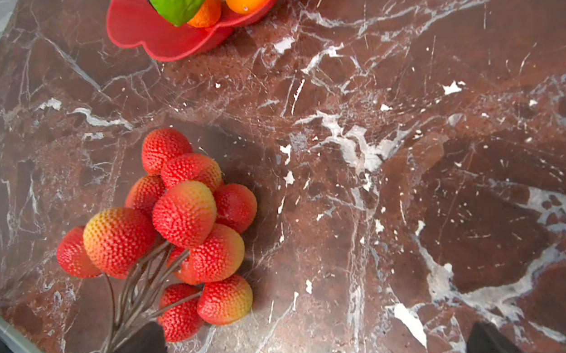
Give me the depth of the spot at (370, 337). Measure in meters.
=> Somewhere near 0.21 m.
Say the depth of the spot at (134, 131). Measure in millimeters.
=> It's roughly 357 mm from the lens.
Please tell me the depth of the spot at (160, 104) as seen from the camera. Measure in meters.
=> About 0.35 m.
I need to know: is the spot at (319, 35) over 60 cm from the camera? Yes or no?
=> No
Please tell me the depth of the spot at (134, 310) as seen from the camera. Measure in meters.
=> 0.23 m, roughly.
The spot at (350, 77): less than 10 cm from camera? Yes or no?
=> No
